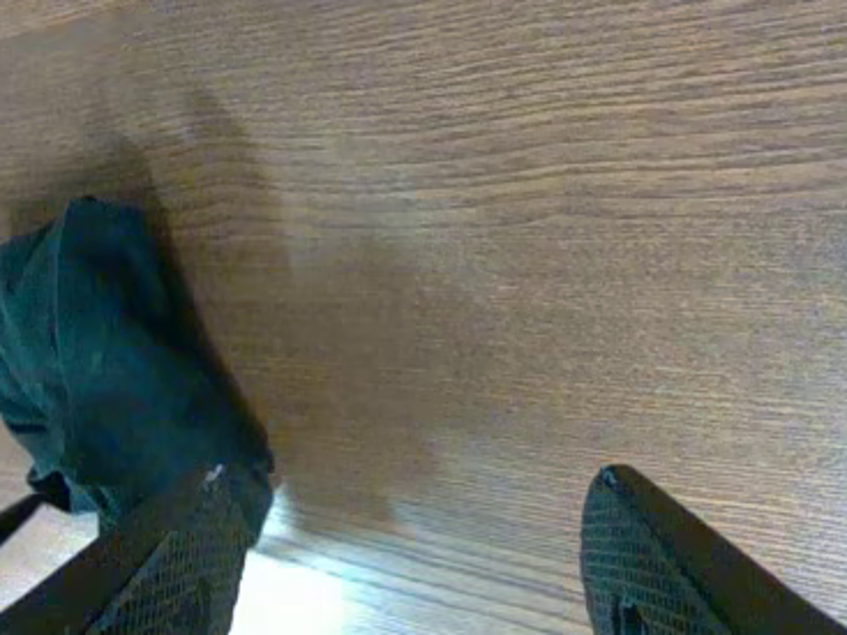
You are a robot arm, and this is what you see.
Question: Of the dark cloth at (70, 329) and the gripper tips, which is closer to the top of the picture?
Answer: the dark cloth at (70, 329)

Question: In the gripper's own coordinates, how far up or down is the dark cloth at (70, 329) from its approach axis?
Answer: down by 6 cm

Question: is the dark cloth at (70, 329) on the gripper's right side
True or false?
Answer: false

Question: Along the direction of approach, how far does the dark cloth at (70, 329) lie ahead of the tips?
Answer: 21 cm

